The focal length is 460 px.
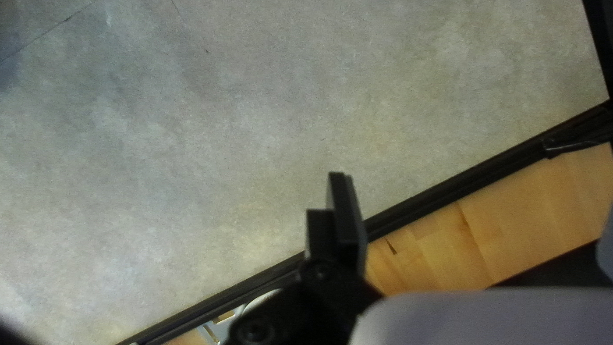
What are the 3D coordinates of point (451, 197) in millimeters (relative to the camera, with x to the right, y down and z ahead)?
(141, 24, 466)

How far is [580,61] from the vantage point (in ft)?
1.419

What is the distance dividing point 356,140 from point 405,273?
171 mm

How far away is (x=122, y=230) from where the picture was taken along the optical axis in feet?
1.479

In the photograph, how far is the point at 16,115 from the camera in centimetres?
39.4

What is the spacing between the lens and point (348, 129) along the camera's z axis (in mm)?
434

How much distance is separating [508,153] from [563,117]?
5.9 centimetres

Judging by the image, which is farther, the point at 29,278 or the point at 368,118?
the point at 29,278

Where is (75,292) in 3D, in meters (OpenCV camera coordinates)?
(-0.243, 0.126, 0.475)

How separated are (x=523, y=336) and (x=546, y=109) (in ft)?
1.405

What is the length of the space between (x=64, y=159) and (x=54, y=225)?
0.073 m

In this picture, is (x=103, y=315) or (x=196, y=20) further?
(x=103, y=315)

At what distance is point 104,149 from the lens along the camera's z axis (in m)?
0.415

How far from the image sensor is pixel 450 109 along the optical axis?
1.435 ft

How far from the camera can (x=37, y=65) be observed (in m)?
0.378

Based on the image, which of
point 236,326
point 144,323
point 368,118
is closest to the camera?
point 236,326

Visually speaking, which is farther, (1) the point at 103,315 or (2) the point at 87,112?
(1) the point at 103,315

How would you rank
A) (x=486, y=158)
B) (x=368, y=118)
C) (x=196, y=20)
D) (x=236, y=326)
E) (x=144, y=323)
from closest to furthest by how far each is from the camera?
(x=236, y=326)
(x=196, y=20)
(x=368, y=118)
(x=486, y=158)
(x=144, y=323)

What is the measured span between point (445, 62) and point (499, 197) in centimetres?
15.8

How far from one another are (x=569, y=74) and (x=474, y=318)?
43.2cm

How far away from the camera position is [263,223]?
0.465 metres

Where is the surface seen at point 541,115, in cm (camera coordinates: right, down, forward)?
(21.8, -5.3, 45.0)

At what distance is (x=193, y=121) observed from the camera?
414 millimetres
